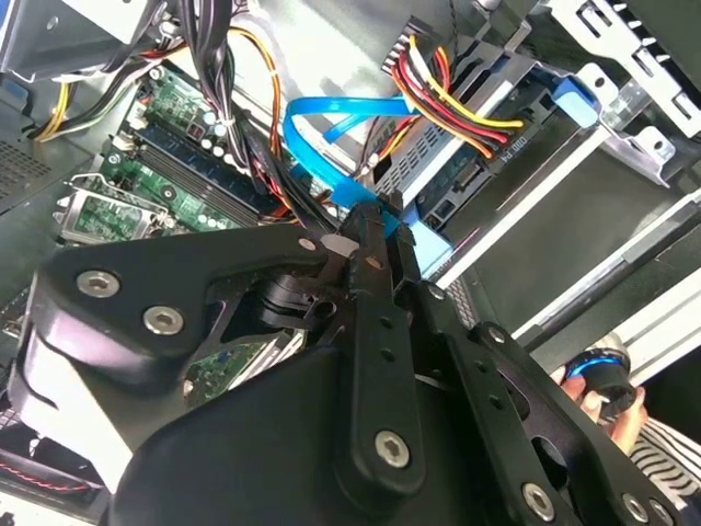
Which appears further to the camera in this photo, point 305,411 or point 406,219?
point 406,219

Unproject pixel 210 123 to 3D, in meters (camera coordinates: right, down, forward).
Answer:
(-0.093, -0.094, 0.294)

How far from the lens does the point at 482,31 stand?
0.764ft

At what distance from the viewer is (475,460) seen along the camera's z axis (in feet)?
0.240

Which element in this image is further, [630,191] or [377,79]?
[377,79]

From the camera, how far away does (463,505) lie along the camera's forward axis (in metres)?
0.067

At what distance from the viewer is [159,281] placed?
76 millimetres

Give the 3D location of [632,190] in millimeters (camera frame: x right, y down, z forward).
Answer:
(134, -33, 202)

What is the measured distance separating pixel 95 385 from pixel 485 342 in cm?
8.8

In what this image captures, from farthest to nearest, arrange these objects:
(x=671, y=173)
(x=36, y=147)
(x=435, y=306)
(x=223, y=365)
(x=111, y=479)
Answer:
1. (x=223, y=365)
2. (x=36, y=147)
3. (x=671, y=173)
4. (x=435, y=306)
5. (x=111, y=479)

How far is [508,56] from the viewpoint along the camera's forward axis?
18.3 centimetres

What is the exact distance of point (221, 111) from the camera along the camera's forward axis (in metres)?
0.230

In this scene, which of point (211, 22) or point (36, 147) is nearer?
point (211, 22)

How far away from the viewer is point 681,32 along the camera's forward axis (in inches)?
5.09

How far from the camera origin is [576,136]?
0.167m

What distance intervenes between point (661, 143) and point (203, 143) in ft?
0.850

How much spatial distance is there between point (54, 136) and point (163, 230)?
0.097 metres

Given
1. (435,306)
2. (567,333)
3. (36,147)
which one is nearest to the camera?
(435,306)

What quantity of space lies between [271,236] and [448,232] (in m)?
0.104

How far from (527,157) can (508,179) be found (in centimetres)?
1.1

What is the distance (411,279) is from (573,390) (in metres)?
0.342

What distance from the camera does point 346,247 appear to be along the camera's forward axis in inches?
4.81

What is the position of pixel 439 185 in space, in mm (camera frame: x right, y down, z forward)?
(39, -32, 185)
